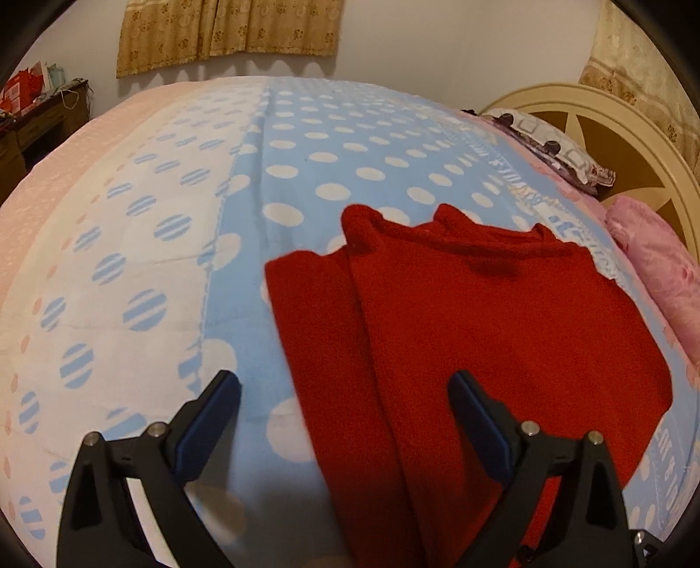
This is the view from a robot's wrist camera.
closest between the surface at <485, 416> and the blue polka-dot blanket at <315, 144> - the surface at <485, 416>
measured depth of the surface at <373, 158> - 28.0 cm
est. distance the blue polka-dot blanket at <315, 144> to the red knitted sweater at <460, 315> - 25.5 cm
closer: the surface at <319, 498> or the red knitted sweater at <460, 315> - the surface at <319, 498>
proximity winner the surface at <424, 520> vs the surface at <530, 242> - the surface at <424, 520>
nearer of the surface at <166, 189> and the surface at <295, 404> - the surface at <295, 404>
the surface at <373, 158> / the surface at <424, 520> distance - 32.4 cm
